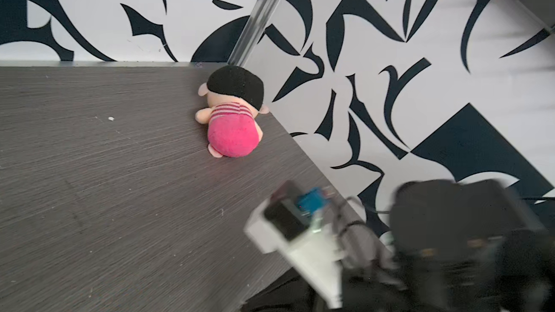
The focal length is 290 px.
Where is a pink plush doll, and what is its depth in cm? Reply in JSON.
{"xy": [233, 87], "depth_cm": 53.1}
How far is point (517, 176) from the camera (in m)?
0.55
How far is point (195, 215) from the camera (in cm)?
41.6
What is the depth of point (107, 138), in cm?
40.8
